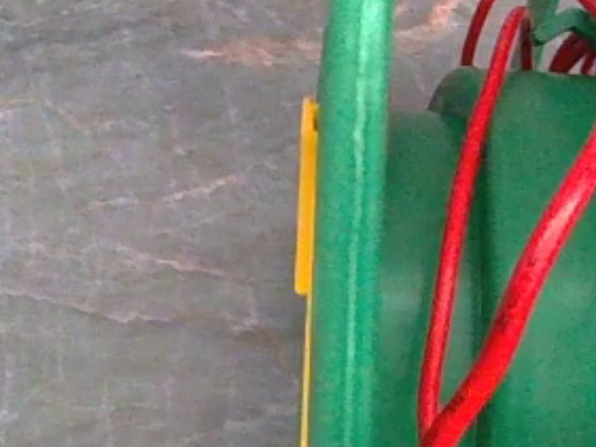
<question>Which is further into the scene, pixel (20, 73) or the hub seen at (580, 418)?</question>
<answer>Pixel (20, 73).</answer>
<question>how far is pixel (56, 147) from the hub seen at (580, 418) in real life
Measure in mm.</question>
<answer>Roughly 240 millimeters.</answer>
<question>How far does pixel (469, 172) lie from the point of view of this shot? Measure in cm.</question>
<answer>Roughly 13.2 centimeters.</answer>
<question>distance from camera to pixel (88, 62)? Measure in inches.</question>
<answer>Roughly 12.6 inches.</answer>
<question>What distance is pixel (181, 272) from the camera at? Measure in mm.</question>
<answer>Roughly 311 millimeters.</answer>
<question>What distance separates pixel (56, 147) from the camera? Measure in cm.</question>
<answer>Roughly 31.5 centimeters.</answer>
